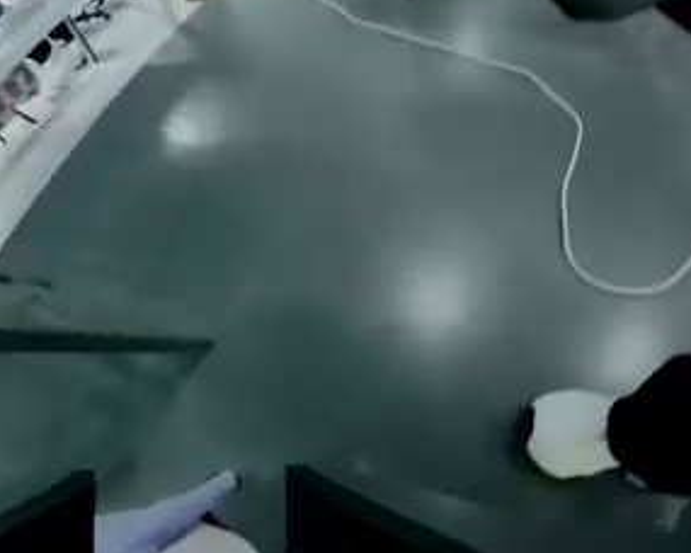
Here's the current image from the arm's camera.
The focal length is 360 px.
Is the spot at pixel <151, 394> located more distant from the camera compared to the spot at pixel <42, 13>? Return a boolean. false
What's the spatial distance between the spot at pixel <151, 394> and the spot at pixel <474, 389> in cm? A rough figure will do. 48 centimeters
Out of the spot at pixel <195, 311> and the spot at pixel <444, 505>, which is closer in? the spot at pixel <444, 505>
What distance separates the spot at pixel <474, 389> from the camera in cm? A rough figure will do. 53 centimeters
Work out how far the spot at pixel <103, 403> is from the camera's viewpoint. Use cm. A rough figure will do. 50 centimeters
The spot at pixel <432, 350> is how far from the spot at pixel <42, 13> in cm? A rough figure will do. 132 centimeters
In three-dimensional space, how far apart are the spot at pixel <195, 311> and the spot at pixel <444, 505> in cm? A rough figure will do. 47 centimeters
Depth of the spot at pixel <432, 350> from the viewer in cm? A rough figure will do. 56 centimeters
